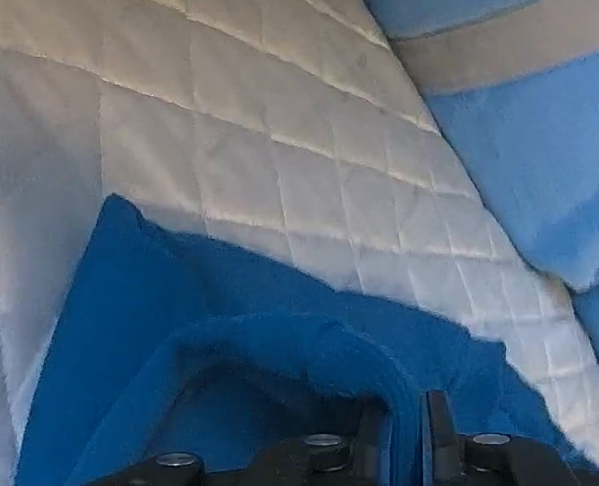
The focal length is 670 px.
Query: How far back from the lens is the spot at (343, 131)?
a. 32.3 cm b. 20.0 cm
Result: a. 32.3 cm
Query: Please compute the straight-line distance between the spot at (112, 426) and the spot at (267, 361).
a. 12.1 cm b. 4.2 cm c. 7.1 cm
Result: b. 4.2 cm
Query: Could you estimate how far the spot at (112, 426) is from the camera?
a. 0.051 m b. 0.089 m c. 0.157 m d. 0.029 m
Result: c. 0.157 m
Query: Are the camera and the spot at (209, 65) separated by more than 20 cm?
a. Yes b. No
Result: a. Yes
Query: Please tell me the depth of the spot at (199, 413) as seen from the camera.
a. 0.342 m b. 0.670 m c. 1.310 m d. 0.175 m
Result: d. 0.175 m
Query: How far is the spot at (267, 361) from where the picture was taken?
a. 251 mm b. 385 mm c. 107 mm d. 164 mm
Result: d. 164 mm
